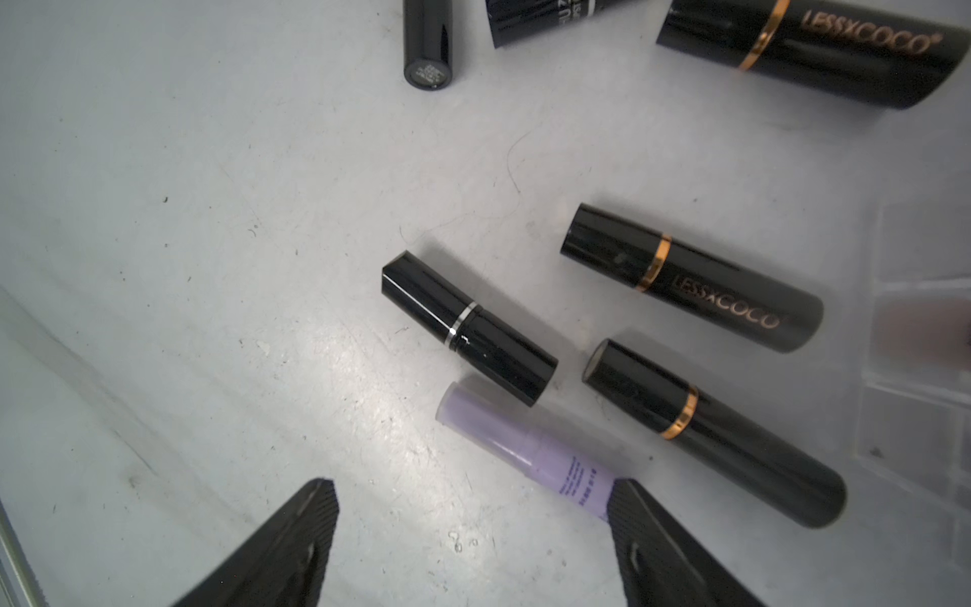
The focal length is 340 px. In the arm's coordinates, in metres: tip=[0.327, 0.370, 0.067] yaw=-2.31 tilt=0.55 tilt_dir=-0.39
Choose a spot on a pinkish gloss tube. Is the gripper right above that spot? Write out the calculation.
Pinkish gloss tube: pixel (551, 462)
Where the gripper would land: (492, 450)
Error right in the picture ≈ 0.022 m
Error up in the picture ≈ -0.002 m
Picture right, in the arm's axes = (cos(yaw), sin(yaw)) = (cos(-2.31), sin(-2.31)) = (-0.674, -0.739)
Picture up, in the arm's axes = (-sin(yaw), cos(yaw)) = (0.739, -0.674)
Move = error right × picture right + error up × picture up = 0.022 × (-0.674, -0.739) + (-0.002) × (0.739, -0.674) = (-0.016, -0.015) m
Target = tip + move = (0.327, 0.370) + (-0.016, -0.015) = (0.311, 0.355) m
Length of the move = √((-0.016)² + (-0.015)²) = 0.022 m
Lined up (within 0.02 m)? 0.022 ≥ 0.02, so no
